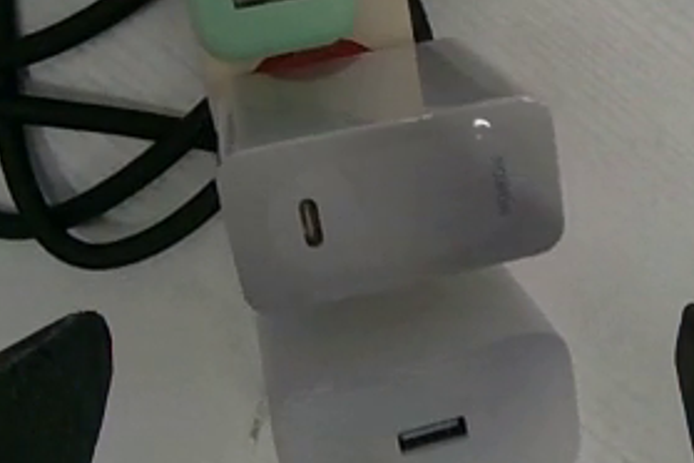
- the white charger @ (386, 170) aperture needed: 54 millimeters
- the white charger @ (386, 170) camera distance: 154 millimeters
